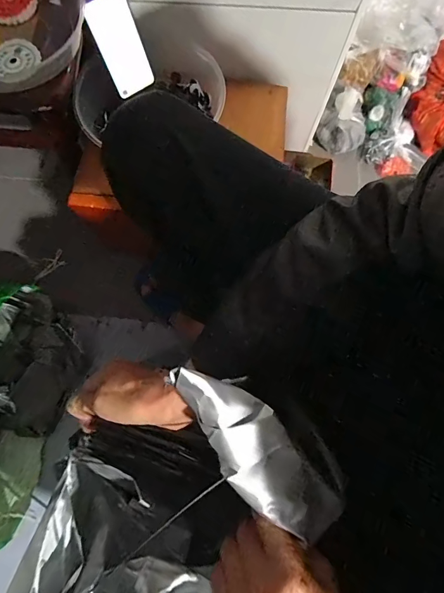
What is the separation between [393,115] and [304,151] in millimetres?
218

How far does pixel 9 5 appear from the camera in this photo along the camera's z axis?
48.9 centimetres

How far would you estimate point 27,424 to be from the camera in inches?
30.16

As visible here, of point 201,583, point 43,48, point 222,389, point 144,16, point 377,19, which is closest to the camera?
point 222,389

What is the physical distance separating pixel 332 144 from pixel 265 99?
29.5cm

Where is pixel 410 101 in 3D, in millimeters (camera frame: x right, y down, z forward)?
(452, -471, 852)

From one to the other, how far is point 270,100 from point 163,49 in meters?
0.21

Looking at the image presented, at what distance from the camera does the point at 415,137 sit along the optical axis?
2.906 feet

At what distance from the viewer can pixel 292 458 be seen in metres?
0.32

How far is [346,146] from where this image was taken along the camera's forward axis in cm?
85.5

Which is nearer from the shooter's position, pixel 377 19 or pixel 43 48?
pixel 43 48

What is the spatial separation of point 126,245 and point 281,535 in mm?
708

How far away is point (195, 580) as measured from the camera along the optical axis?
13.63 inches

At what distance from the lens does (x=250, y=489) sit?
1.025ft

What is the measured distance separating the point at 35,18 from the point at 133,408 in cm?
55.2

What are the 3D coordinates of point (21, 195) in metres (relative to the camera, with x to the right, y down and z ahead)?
(-0.539, -0.277, 0.979)

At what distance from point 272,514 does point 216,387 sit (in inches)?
4.25

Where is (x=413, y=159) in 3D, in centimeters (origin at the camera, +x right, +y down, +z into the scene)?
(47.1, -34.2, 89.2)

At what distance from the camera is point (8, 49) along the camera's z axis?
18.97 inches

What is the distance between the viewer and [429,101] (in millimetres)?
838

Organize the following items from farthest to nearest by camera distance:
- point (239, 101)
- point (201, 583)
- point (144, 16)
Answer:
point (239, 101)
point (144, 16)
point (201, 583)

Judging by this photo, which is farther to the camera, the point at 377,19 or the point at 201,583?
the point at 377,19
